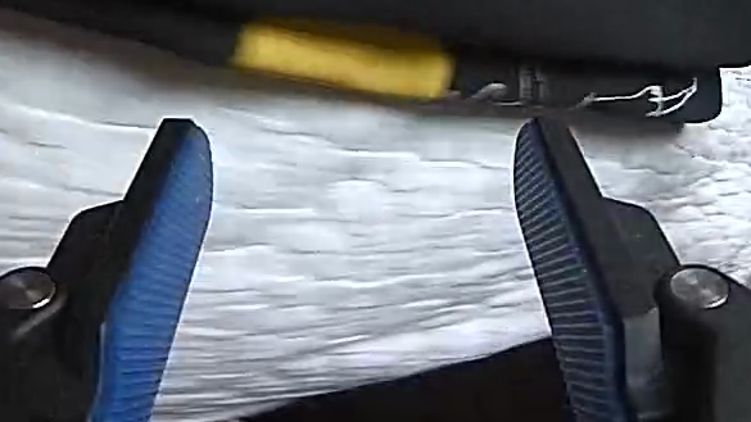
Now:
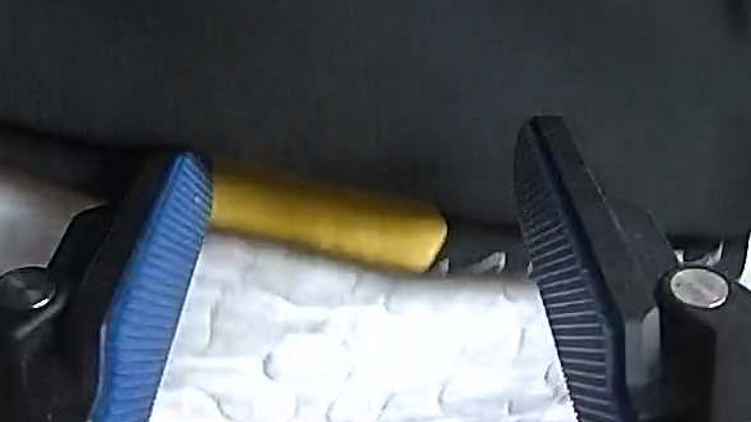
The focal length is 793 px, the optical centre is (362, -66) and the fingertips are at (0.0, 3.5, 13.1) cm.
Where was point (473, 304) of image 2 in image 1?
[487, 138]
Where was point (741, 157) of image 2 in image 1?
out of view
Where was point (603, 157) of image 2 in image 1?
[569, 0]
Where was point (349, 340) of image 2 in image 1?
[388, 181]
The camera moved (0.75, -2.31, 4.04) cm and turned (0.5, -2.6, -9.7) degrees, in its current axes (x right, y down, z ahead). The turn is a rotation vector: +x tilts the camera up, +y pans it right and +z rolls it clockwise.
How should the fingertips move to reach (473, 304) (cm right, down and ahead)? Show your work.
Same point in image 1: (487, 138)
Lens distortion: too large to triangulate
Depth by eye ≈ 18.0 cm
Right of the camera ≈ 2.7 cm
Down from the camera ≈ 9.2 cm
From the fingertips = (right, down, depth) − fingertips = (2.7, 9.2, 18.0) − (0.0, 3.5, 13.1) = (2.7, 5.7, 4.9) cm
Between the fingers? no
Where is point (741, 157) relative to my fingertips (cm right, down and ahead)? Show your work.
Same point in image 1: out of view, so can't triangulate
Depth by eye ≈ 19.5 cm
Right of the camera ≈ 10.5 cm
Down from the camera ≈ 6.2 cm
From the fingertips = (right, down, depth) − fingertips = (10.5, 6.2, 19.5) − (0.0, 3.5, 13.1) = (10.5, 2.7, 6.4) cm
Between the fingers? no
